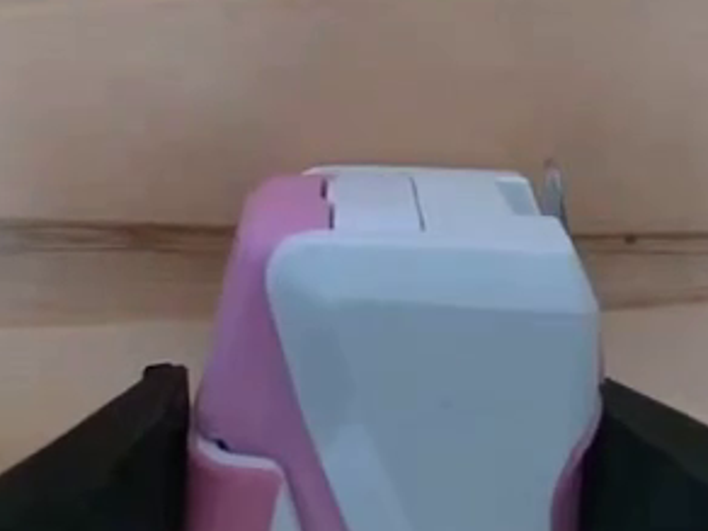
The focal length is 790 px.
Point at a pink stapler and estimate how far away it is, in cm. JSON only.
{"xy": [410, 410], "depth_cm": 8.1}
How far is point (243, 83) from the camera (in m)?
0.103
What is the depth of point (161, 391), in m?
0.095
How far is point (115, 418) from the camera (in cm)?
8.7
